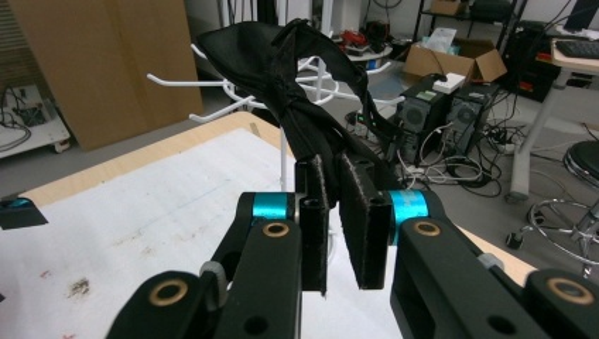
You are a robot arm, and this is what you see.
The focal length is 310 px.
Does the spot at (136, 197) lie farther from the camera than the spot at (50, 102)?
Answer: No.
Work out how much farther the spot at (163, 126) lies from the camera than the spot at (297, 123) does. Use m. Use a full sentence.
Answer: Depth-wise, the spot at (163, 126) exceeds the spot at (297, 123) by 1.98 metres.
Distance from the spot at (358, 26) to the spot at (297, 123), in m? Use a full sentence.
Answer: Between the spot at (297, 123) and the spot at (358, 26), the distance is 3.24 metres.
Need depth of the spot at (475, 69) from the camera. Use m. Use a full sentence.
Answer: Looking through the camera, the spot at (475, 69) is about 2.10 metres away.
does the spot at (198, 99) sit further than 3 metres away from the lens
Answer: No.
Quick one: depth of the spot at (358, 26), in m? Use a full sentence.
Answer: The camera is separated from the spot at (358, 26) by 2.99 metres.
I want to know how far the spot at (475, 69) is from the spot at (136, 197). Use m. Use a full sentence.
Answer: The spot at (475, 69) and the spot at (136, 197) are 2.32 metres apart.
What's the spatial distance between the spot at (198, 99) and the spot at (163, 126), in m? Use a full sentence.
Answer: The actual distance between the spot at (198, 99) and the spot at (163, 126) is close to 0.31 metres.
